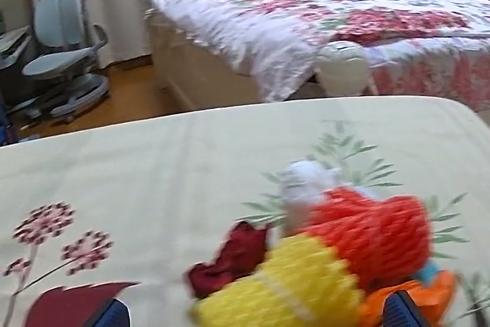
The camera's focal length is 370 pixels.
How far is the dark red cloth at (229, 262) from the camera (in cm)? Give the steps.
Actual size ≈ 5.7 cm
Opposite edges: (195, 295), (266, 227)
Size in pixels = √((266 − 195)² + (295 − 227)²) = 98 px
Depth = focal length × actual size / size in pixels = 370 × 5.7 / 98 = 21.5 cm
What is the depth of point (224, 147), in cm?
34.7
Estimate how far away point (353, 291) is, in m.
0.16
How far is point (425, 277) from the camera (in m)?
0.20
